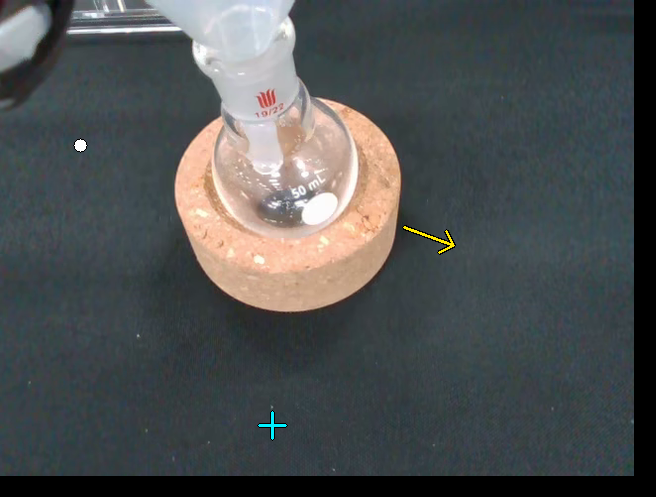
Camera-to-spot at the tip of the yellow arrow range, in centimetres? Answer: 22.6cm
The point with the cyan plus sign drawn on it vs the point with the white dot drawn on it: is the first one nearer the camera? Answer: yes
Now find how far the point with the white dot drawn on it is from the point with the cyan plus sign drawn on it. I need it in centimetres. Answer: 15.0cm
